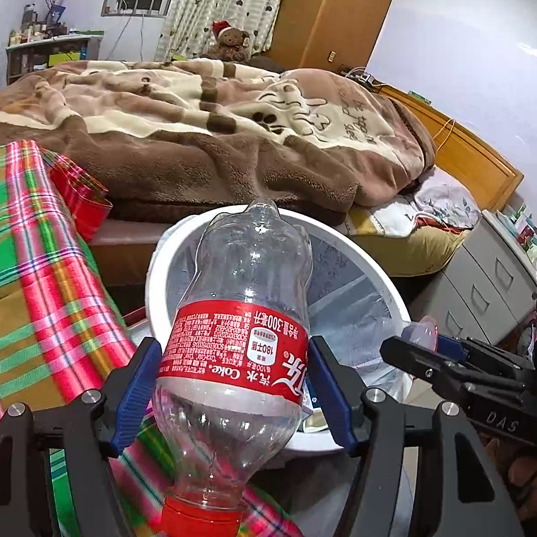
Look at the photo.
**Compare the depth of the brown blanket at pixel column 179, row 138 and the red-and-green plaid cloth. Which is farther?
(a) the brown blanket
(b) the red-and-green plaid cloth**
(a)

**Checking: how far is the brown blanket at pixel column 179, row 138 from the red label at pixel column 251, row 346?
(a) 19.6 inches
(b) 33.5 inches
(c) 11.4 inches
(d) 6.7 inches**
(a)

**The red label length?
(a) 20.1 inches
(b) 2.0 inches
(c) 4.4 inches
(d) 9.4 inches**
(b)

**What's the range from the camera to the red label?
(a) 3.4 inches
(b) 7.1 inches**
(a)

